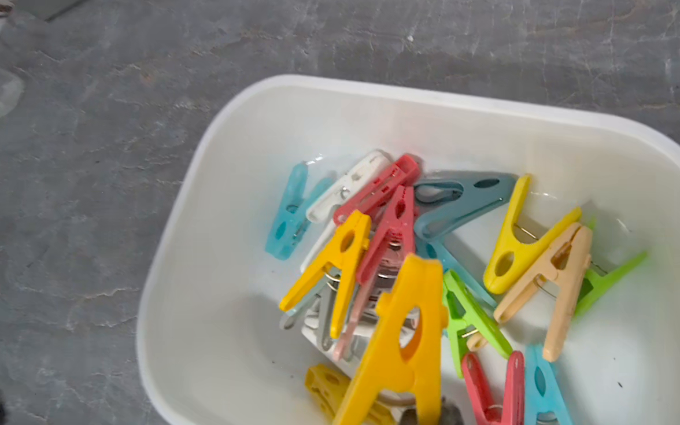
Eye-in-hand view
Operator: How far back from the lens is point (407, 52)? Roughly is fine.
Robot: 26 cm
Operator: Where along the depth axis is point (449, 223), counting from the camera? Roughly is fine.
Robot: 20 cm
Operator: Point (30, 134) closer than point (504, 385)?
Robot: no
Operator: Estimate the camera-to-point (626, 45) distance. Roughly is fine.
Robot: 19 cm
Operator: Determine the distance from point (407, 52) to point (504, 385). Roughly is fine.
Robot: 20 cm
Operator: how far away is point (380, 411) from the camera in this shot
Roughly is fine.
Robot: 20 cm
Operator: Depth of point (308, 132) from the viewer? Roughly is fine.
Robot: 24 cm
